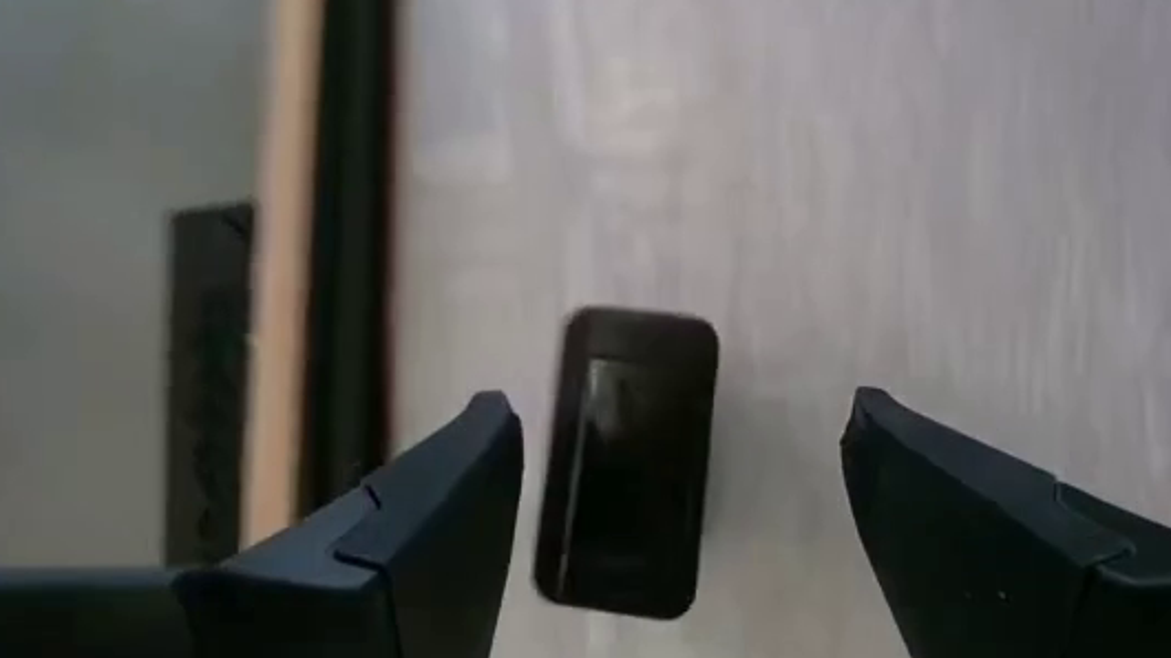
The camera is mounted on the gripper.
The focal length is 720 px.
will need to grip the dark rectangular spice, how wide is it
[cm] Leave out the unit.
3
How long is the dark rectangular spice, as best you can tell, in cm? Leave out the unit.
6
Distance of the dark rectangular spice from the lens, in cm? Leave out the unit.
14
